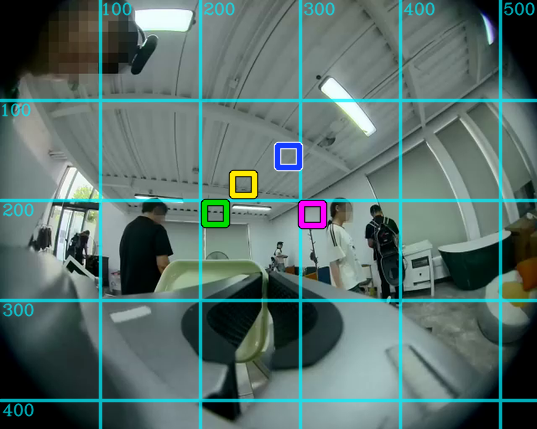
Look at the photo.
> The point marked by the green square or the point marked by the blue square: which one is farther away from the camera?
point marked by the green square
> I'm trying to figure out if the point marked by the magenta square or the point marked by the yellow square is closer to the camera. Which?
point marked by the yellow square
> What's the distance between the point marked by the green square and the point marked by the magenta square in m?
3.40
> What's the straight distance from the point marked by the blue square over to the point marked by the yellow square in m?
1.28
